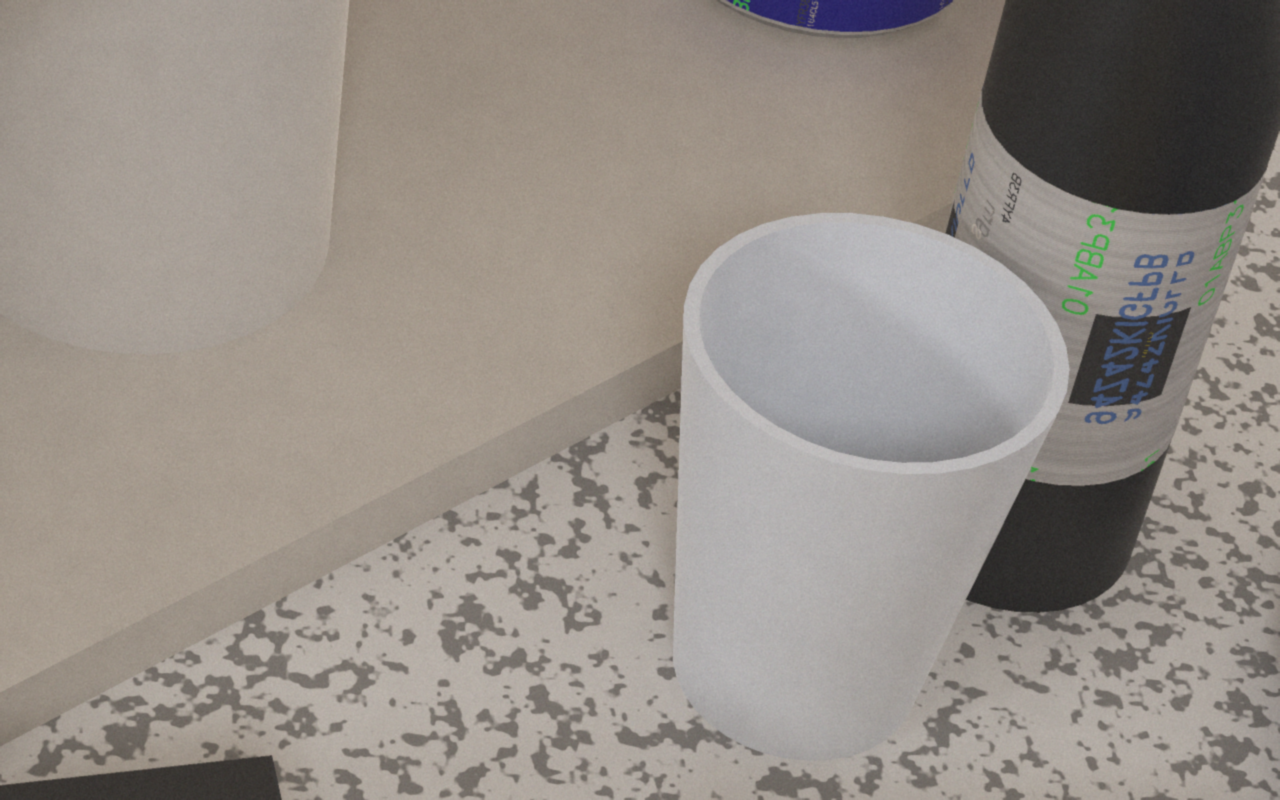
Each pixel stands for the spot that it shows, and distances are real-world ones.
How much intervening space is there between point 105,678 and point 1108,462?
215 mm

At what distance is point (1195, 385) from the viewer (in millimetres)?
730

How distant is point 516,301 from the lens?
2.279ft

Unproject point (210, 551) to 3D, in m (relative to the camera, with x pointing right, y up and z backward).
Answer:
(-0.090, -0.032, -0.623)

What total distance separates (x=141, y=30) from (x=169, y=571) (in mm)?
111

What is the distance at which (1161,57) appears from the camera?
567 mm

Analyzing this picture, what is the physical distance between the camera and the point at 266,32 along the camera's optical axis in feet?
2.026

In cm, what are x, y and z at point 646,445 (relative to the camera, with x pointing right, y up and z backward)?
(0.2, -1.1, -68.8)

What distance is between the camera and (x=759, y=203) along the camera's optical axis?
0.734m

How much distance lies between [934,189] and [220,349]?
0.624ft

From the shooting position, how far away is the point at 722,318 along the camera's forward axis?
0.600 meters

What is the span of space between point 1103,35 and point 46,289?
0.239m

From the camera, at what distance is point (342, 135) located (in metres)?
0.732

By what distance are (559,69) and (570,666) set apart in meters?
0.192

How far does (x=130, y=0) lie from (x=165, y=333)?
0.296 feet

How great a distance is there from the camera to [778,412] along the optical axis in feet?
2.066

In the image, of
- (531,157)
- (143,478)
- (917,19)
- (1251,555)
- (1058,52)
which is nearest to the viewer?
(1058,52)

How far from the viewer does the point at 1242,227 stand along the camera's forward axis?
608 millimetres

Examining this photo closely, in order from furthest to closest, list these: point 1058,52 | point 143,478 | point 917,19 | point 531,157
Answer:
point 917,19 > point 531,157 > point 143,478 > point 1058,52

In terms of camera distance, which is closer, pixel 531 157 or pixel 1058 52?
pixel 1058 52

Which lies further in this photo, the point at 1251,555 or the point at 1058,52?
the point at 1251,555

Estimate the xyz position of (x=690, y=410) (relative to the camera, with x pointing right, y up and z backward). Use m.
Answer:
(0.010, -0.002, -0.578)

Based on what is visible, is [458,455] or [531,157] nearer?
[458,455]
